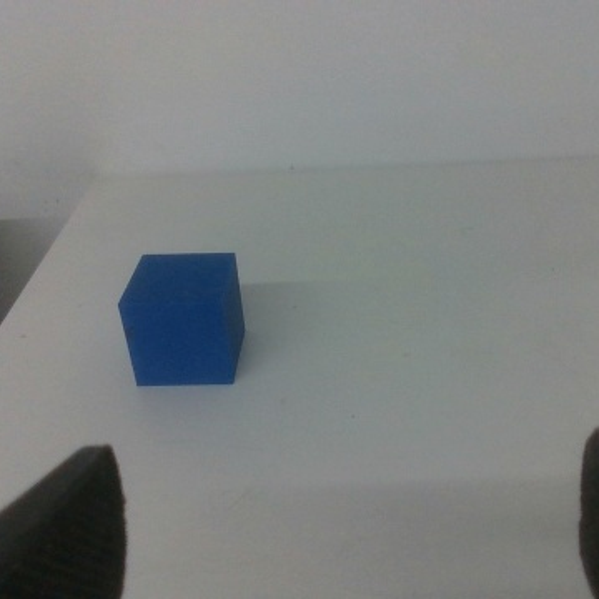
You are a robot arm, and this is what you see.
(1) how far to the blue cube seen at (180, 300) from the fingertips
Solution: Approximately 259 mm.
